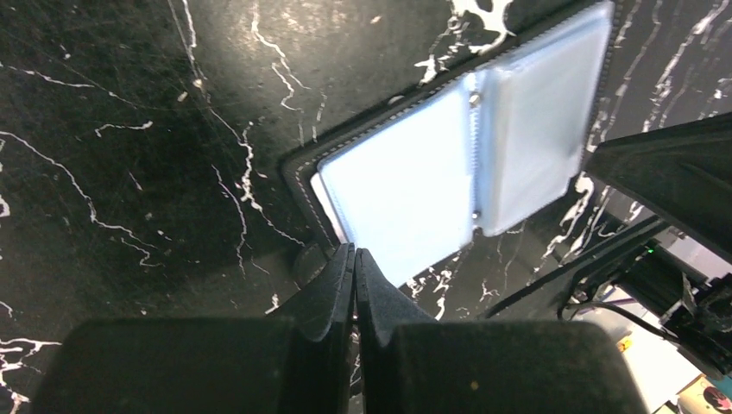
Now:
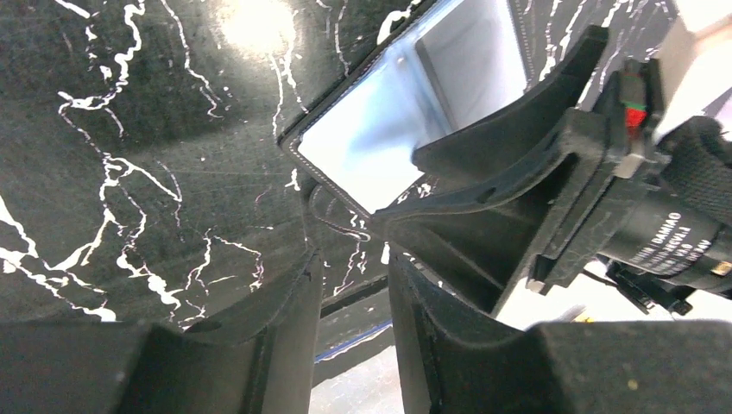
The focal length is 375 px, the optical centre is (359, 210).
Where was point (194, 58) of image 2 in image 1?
[103, 207]
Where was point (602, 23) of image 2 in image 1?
[669, 61]
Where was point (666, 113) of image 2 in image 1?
out of view
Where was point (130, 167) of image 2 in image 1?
[37, 344]
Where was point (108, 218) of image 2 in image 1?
[18, 401]
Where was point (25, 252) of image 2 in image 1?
out of view
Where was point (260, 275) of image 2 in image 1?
hidden
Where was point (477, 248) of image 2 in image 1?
out of view
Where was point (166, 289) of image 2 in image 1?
out of view
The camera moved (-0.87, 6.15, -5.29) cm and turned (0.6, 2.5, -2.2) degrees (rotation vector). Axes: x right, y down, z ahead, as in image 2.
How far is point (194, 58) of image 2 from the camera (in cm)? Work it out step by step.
Match in image 1: (103, 207)
Lens distortion: small
Without the rotation = (103, 207) rotated by (-0.6, -2.5, 2.2) degrees = (79, 200)
Disparity in y = 200 − 58 = 142 px
Pixels from centre = 200 − 210 = -10 px
Depth = (focal length × move down − pixels from centre × move ahead) ÷ disparity = (375 × 6.15 − (-10) × (-5.29)) ÷ 142 = (2306.25 − 52.9) ÷ 142 = 2253.35 ÷ 142 = 15.9 cm
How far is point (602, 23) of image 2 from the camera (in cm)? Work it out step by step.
Match in image 1: (669, 61)
Lens distortion: small
Without the rotation = (669, 61) rotated by (-0.6, -2.5, 2.2) degrees = (646, 82)
Disparity in y = 82 − 23 = 59 px
Pixels from centre = 82 − 210 = -128 px
Depth = (focal length × move down − pixels from centre × move ahead) ÷ disparity = (375 × 6.15 − (-128) × (-5.29)) ÷ 59 = (2306.25 − 677.12) ÷ 59 = 1629.13 ÷ 59 = 27.6 cm
